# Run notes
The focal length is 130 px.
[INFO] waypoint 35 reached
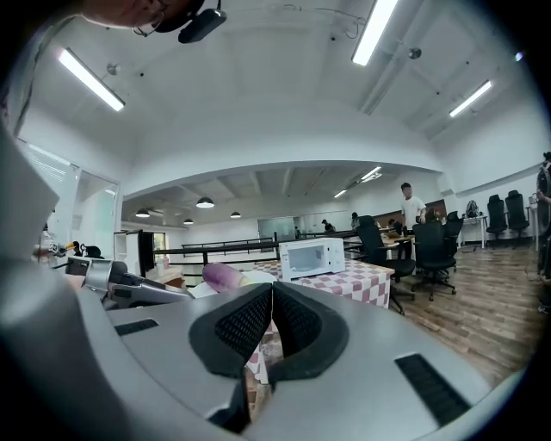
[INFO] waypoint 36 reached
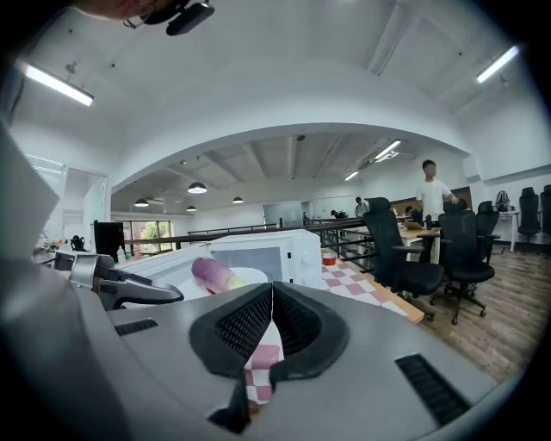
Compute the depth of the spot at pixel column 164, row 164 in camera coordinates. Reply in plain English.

About 1.62 m.

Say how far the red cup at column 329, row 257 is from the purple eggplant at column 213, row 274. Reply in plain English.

About 0.79 m apart.

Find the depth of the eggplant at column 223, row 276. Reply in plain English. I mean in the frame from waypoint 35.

About 0.19 m from the camera.

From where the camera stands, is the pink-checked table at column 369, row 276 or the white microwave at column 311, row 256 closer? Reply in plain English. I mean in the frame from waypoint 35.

Looks like the pink-checked table.

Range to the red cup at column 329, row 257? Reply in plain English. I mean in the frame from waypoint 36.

Maybe 0.80 m.

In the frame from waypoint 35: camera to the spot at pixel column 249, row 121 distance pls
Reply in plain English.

1.94 m, roughly.

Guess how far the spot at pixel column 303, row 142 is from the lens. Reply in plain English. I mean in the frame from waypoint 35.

Looks like 1.92 m.

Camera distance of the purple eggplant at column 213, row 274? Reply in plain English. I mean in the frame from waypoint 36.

Around 0.18 m.

